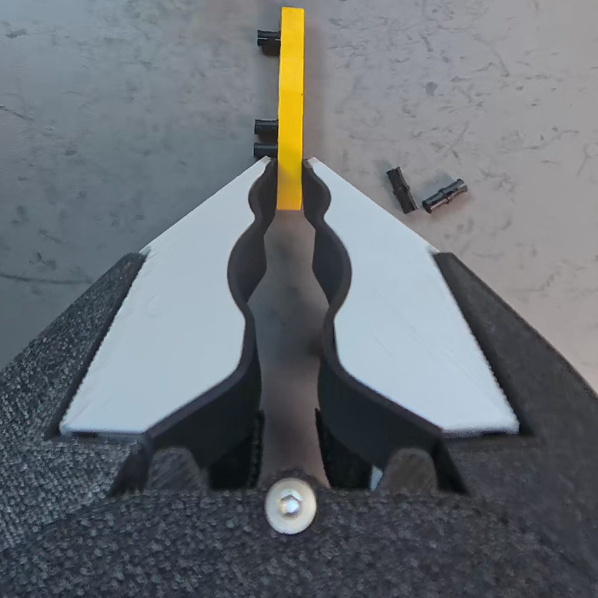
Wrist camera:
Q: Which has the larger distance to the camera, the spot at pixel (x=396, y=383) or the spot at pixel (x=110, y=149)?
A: spot at pixel (x=110, y=149)
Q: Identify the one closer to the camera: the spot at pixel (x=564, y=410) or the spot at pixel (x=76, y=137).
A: spot at pixel (x=564, y=410)
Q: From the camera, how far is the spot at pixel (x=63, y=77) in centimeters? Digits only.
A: 14.0
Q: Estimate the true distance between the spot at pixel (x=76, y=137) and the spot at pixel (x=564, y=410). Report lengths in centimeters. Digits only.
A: 14.8
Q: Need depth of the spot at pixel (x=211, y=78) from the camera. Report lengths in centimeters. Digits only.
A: 14.6
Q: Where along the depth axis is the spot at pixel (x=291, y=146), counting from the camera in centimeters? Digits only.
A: 14.1
